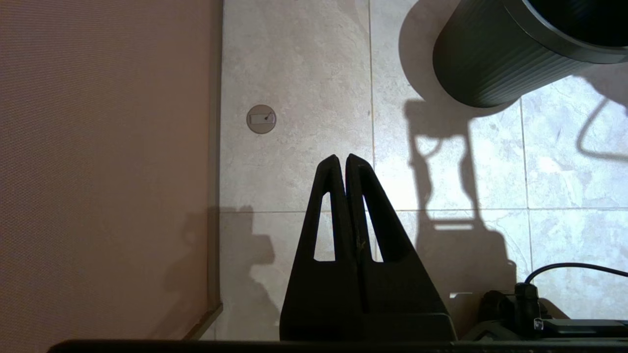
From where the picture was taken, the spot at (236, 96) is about 640 mm away.
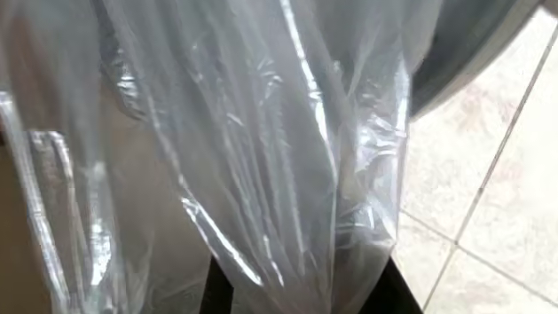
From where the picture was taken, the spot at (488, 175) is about 471 mm away.
